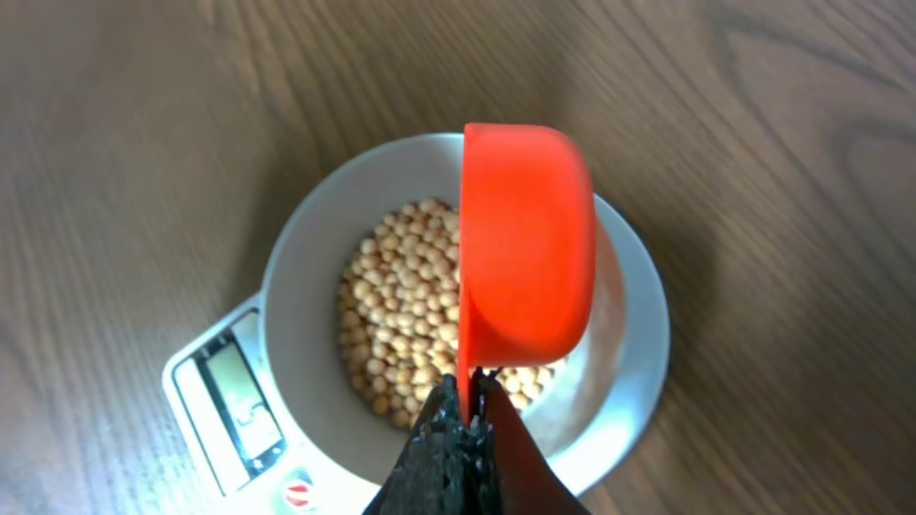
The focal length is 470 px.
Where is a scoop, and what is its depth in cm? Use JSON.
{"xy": [525, 265], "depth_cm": 9.1}
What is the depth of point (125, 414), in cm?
23.5
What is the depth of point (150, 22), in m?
0.31
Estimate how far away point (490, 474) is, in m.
0.06
